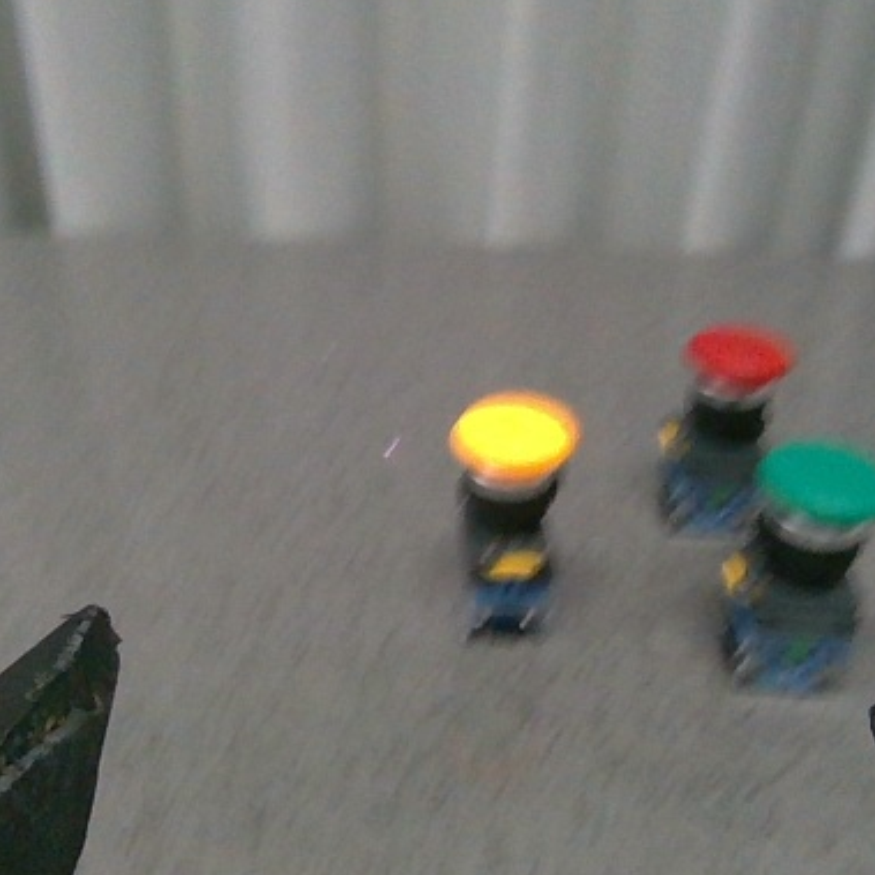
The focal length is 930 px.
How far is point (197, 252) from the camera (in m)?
0.653
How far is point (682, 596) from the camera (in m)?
0.338
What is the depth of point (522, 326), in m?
0.547
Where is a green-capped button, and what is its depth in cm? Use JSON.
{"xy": [834, 483], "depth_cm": 26.5}
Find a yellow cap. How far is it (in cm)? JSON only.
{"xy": [511, 437], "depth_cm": 29.2}
